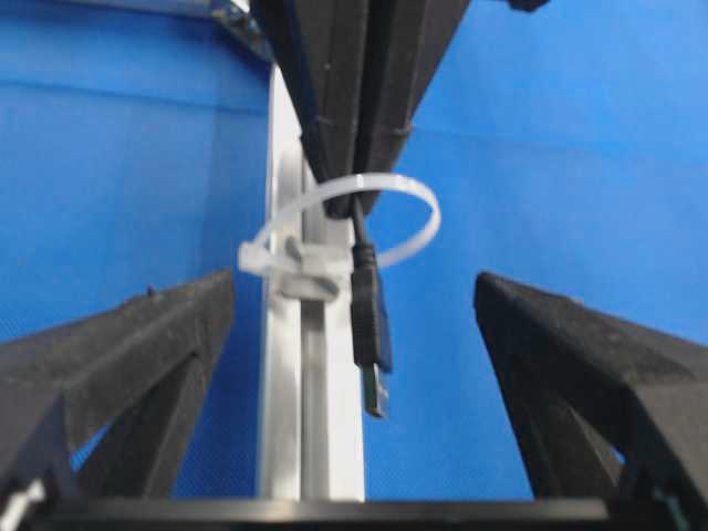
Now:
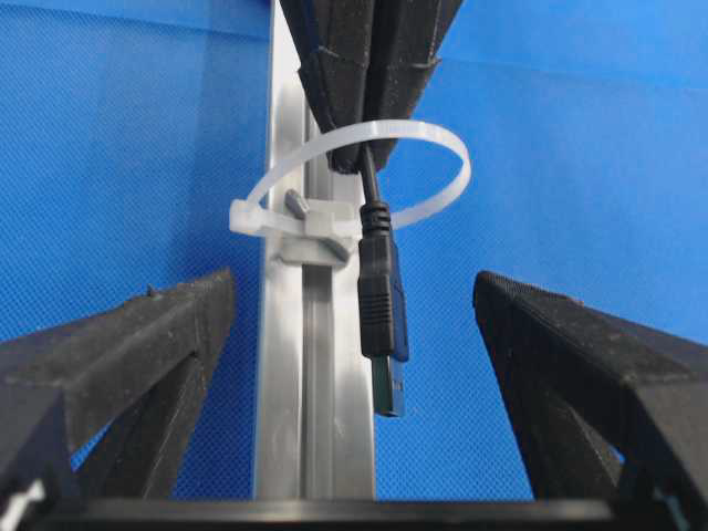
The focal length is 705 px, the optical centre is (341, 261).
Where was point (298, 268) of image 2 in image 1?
[296, 301]
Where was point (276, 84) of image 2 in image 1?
[276, 150]
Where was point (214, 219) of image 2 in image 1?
[221, 264]
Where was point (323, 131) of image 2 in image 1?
[317, 184]
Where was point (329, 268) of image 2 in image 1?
[322, 302]
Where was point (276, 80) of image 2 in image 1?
[276, 147]
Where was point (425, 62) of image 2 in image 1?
[402, 129]
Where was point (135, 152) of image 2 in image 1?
[153, 207]
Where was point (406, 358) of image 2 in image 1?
[391, 368]
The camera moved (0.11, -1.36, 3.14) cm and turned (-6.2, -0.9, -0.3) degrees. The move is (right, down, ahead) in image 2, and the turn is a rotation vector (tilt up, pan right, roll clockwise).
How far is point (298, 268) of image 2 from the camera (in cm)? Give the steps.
Match in image 1: (296, 301)
Lens distortion: small
Without the rotation = (296, 301) rotated by (6.2, 0.9, 0.3) degrees = (307, 224)
Disparity in y = 224 - 268 = -44 px
Pixels from centre = 224 - 261 = -37 px
Depth = (focal length * move down - pixels from centre * move ahead) / disparity = (705 * (-1.36) - (-37) * 3.14) / (-44) = (-958.8 - (-116.18)) / (-44) = -842.62 / (-44) = 19.2 cm
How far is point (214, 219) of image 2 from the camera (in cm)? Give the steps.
Match in image 1: (221, 264)
Lens distortion: small
Without the rotation = (221, 264) rotated by (6.2, 0.9, 0.3) degrees = (232, 187)
Disparity in y = 187 - 219 = -32 px
Pixels from centre = 187 - 261 = -74 px
Depth = (focal length * move down - pixels from centre * move ahead) / disparity = (705 * (-1.36) - (-74) * 3.14) / (-32) = (-958.8 - (-232.36)) / (-32) = -726.44 / (-32) = 22.7 cm
